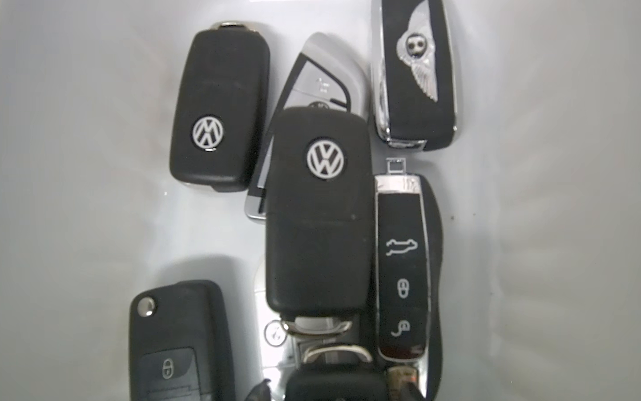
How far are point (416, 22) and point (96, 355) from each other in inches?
6.31

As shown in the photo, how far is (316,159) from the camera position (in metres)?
0.096

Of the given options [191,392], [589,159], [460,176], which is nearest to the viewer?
[589,159]

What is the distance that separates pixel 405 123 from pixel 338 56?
43 mm

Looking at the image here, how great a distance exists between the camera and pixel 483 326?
0.108 m

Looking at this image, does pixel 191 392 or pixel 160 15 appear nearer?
pixel 191 392

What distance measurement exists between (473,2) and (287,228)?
0.365 feet

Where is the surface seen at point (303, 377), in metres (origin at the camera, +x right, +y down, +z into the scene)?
(-0.005, 0.050, 0.088)

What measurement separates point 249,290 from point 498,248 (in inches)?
3.90

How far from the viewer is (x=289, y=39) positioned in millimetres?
138

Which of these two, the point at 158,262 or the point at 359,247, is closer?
the point at 359,247

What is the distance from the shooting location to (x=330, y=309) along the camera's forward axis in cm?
8.8

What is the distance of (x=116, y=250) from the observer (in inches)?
4.23

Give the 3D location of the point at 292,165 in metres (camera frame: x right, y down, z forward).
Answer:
(-0.009, -0.010, 0.096)

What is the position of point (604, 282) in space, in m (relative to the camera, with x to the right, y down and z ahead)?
(0.071, 0.019, 0.070)

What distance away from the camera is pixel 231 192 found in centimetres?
12.4

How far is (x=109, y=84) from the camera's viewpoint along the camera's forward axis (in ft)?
0.344

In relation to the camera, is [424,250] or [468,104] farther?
[468,104]

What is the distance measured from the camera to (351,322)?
0.313 feet

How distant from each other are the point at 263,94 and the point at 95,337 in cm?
10.1

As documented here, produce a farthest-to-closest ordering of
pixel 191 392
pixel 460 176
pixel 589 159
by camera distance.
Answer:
pixel 460 176, pixel 191 392, pixel 589 159

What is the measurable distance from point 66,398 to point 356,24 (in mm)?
165

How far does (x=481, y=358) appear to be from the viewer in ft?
0.348
